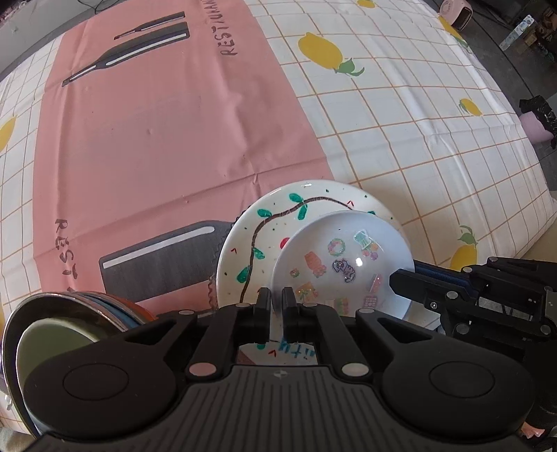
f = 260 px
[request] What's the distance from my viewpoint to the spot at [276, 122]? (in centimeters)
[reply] 21.4 cm
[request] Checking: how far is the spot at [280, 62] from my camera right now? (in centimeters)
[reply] 22.8 cm
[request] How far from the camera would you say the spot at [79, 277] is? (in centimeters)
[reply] 17.3 cm
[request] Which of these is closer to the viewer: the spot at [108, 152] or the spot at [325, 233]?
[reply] the spot at [325, 233]
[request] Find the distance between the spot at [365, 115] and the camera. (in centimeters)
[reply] 22.6 cm
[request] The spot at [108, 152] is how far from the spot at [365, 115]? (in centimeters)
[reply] 24.6 cm
